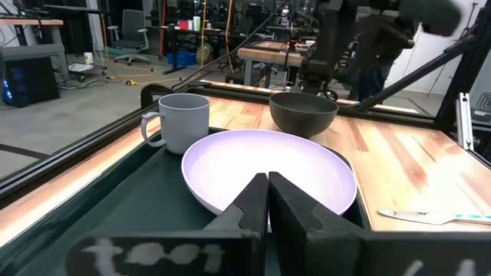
To be horizontally centred in the photo, the dark green tray at (139, 198) would need to move right.
For the plate at (232, 154) to get to the dark green tray at (139, 198), it must be dragged across the image to the left.
Left/right direction to push the bowl at (308, 119) to the dark green tray at (139, 198): left.
